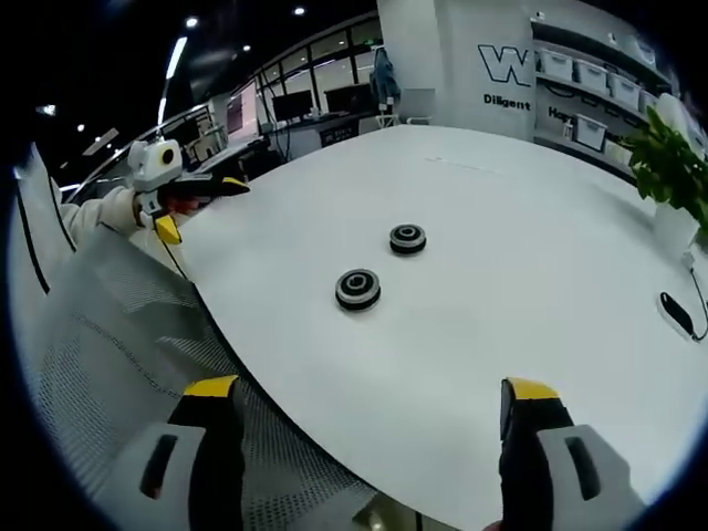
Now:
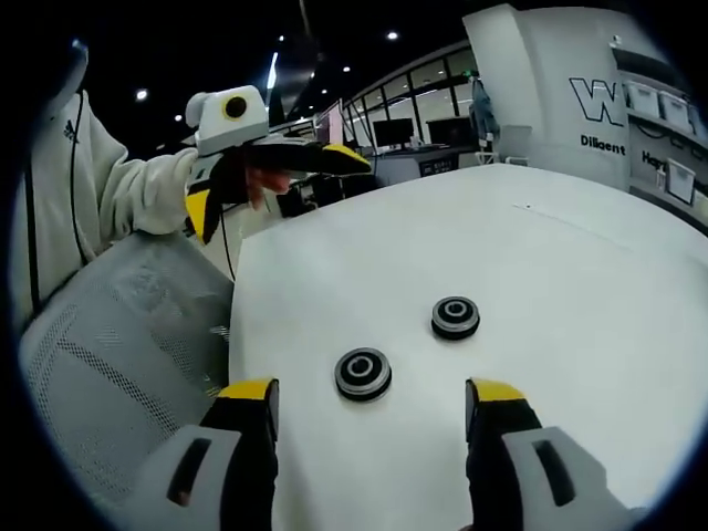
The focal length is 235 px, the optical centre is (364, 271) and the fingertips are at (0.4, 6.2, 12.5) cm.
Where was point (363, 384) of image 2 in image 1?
[361, 294]
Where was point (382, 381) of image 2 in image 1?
[375, 289]
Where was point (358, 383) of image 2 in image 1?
[357, 293]
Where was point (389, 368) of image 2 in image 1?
[378, 280]
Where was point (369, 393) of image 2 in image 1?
[367, 301]
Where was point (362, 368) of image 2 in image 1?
[358, 283]
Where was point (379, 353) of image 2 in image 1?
[368, 271]
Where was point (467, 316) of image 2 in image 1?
[417, 236]
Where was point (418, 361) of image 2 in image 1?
[390, 272]
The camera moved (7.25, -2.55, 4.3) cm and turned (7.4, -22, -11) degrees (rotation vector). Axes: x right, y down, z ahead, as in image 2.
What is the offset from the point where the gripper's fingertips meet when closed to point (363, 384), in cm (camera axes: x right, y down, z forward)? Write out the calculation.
Match in image 1: (361, 294)
Lens distortion: small
Without the rotation = (361, 294) rotated by (-7.4, 22, 11) degrees = (448, 336)
Shift in x = 448 − 363 = 85 px
Pixels from centre = 448 − 364 = 84 px
Depth = (focal length × move right − pixels from centre × move ahead) / shift = (235 × 7.25 − 84 × 4.3) / 85 = (1703.75 − 361.2) / 85 = 1342.55 / 85 = 15.8 cm
Right of the camera ≈ -0.1 cm
Down from the camera ≈ 8.3 cm
Offset = (right, down, depth) − fingertips = (-0.1, 8.3, 15.8) − (0.4, 6.2, 12.5) = (-0.5, 2.1, 3.3) cm
Between the fingers? no
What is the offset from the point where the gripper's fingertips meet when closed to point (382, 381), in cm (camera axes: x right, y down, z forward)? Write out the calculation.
Match in image 1: (375, 289)
Lens distortion: small
Without the rotation = (375, 289) rotated by (-7.4, 22, 11) degrees = (465, 335)
Shift in x = 465 − 382 = 83 px
Pixels from centre = 465 − 364 = 101 px
Depth = (focal length × move right − pixels from centre × move ahead) / shift = (235 × 7.25 − 101 × 4.3) / 83 = (1703.75 − 434.3) / 83 = 1269.45 / 83 = 15.3 cm
Right of the camera ≈ 1.3 cm
Down from the camera ≈ 7.7 cm
Offset = (right, down, depth) − fingertips = (1.3, 7.7, 15.3) − (0.4, 6.2, 12.5) = (0.9, 1.5, 2.8) cm
Between the fingers? no
